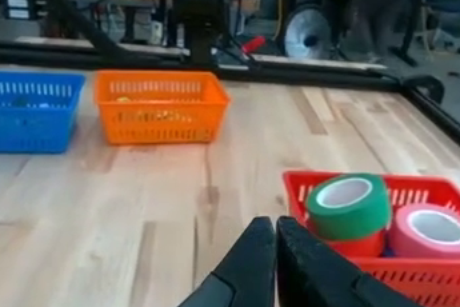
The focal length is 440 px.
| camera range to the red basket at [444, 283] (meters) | 0.298 |
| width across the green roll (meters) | 0.058 |
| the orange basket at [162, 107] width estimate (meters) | 0.138 |
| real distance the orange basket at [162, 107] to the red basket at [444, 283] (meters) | 0.324 |
